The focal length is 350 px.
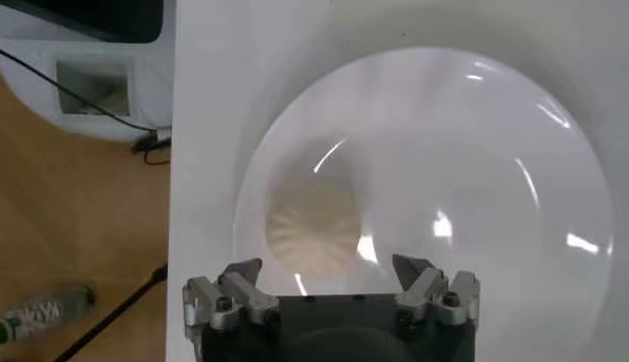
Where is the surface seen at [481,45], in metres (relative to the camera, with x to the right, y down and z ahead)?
(0.148, -0.120, 0.307)

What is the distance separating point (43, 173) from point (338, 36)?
1.180m

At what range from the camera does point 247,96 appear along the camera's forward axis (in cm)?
31.2

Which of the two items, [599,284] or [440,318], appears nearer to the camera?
[440,318]

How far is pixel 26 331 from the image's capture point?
1021 millimetres

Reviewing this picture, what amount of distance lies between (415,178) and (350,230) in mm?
82

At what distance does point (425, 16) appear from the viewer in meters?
0.308

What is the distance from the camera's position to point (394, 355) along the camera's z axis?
12.4cm

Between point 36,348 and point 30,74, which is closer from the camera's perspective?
point 30,74

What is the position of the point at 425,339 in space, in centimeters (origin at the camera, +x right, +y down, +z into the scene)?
(4.6, 6.6, 14.1)

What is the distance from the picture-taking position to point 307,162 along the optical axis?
30.2 cm

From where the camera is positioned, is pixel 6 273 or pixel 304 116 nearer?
pixel 304 116

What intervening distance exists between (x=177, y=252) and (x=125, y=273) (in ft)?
3.103

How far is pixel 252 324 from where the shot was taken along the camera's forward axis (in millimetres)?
149

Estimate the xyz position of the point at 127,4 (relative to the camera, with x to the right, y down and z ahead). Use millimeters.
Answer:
(-406, -381, 761)

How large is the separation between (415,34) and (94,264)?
118.6 cm

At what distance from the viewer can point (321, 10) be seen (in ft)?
1.016

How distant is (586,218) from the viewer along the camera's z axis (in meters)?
0.291

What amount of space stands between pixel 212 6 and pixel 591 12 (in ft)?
1.097

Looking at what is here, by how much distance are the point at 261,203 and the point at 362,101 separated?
0.121m

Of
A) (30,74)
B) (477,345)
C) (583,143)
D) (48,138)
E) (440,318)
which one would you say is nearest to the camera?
(440,318)

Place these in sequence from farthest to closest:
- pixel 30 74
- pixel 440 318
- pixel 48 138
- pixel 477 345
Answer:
pixel 48 138
pixel 30 74
pixel 477 345
pixel 440 318

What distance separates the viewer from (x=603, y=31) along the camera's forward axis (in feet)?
0.997
